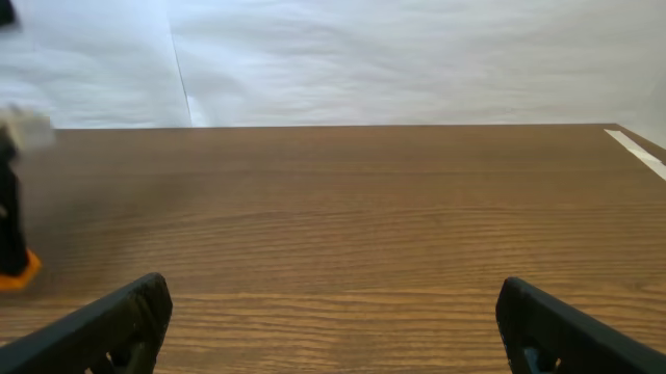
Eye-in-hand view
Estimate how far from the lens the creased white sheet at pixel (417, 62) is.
57 cm

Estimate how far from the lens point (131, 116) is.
62 cm

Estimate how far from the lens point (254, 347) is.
27 cm

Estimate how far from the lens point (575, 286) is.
32 cm

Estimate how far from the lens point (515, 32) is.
55 cm

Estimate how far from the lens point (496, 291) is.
31 cm

